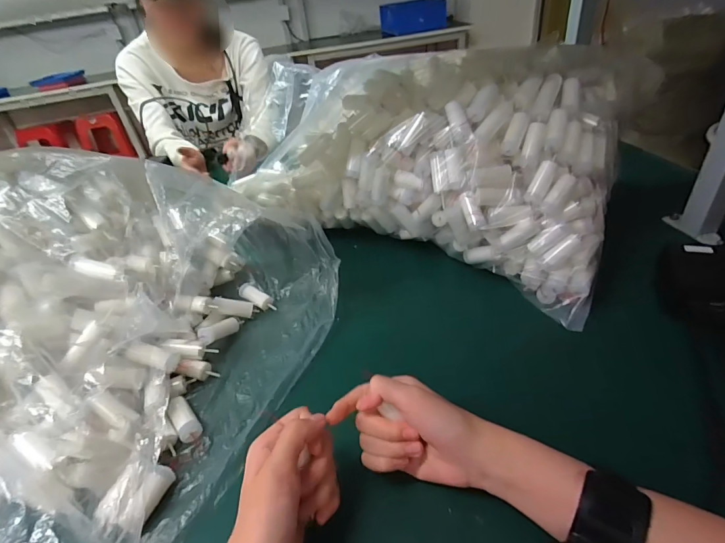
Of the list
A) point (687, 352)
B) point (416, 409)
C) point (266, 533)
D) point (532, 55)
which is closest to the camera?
point (266, 533)

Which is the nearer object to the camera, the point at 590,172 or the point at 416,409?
the point at 416,409

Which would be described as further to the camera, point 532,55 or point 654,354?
point 532,55

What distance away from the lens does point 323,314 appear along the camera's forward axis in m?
0.479

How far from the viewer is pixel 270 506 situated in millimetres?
240

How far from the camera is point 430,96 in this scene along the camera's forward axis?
0.491 m

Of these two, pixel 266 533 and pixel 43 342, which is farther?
pixel 43 342

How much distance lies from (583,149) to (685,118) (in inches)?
62.54

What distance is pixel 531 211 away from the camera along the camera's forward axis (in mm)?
442

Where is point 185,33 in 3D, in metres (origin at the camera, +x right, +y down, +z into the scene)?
(-0.460, -0.621, 1.020)

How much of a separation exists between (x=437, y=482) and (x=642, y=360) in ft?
0.833

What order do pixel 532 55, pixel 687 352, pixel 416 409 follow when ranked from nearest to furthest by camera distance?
pixel 416 409 → pixel 687 352 → pixel 532 55

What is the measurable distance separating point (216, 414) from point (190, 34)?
1.034m

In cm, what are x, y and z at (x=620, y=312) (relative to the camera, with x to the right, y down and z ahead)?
(29.2, 4.6, 44.3)

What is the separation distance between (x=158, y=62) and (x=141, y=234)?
82.0cm

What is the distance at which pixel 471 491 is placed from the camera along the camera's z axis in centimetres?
30.4

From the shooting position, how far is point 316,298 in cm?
50.1

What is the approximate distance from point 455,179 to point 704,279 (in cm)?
28.2

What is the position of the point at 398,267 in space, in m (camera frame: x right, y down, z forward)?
(0.055, -0.007, 0.602)

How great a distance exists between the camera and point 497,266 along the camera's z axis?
1.636 feet

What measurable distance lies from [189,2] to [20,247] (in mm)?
880

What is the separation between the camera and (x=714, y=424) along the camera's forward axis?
0.331 metres

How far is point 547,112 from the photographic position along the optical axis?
451 mm
